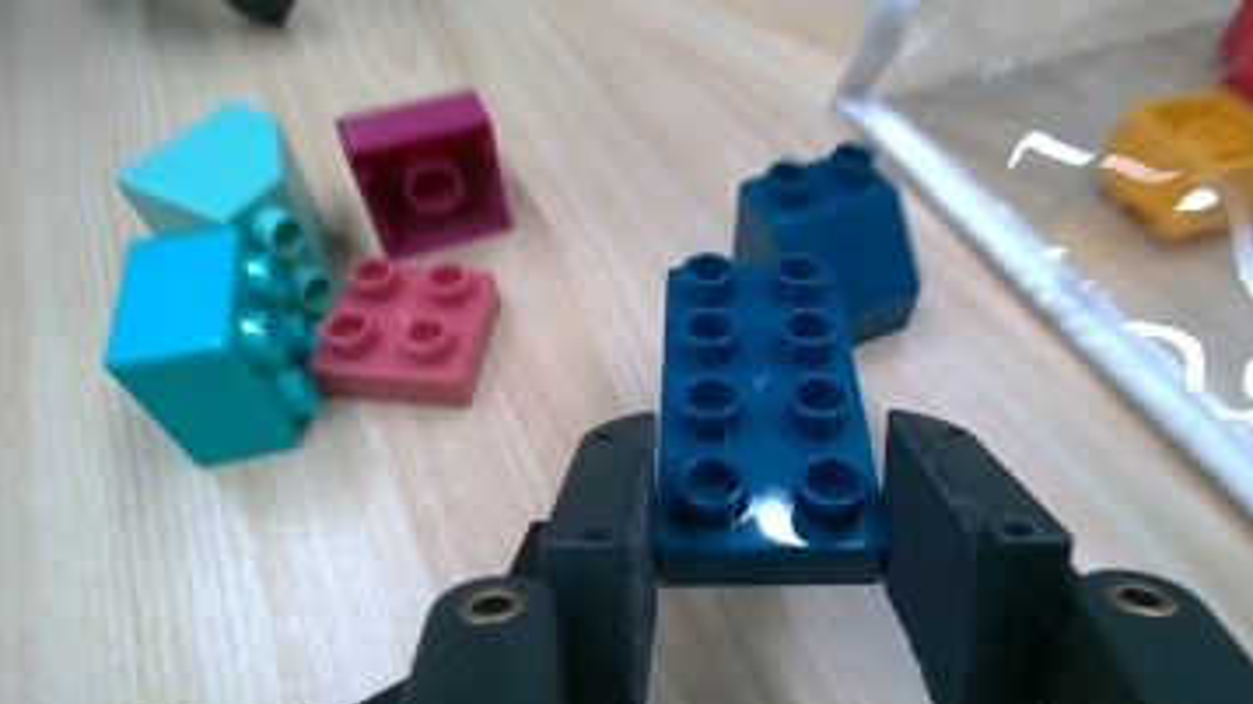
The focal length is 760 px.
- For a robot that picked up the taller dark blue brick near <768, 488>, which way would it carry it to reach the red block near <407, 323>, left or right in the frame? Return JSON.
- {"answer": "left"}
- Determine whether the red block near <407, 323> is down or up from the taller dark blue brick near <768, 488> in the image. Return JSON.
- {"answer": "up"}
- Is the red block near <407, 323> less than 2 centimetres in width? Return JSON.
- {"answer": false}
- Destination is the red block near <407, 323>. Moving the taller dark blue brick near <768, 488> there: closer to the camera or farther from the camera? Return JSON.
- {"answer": "farther"}
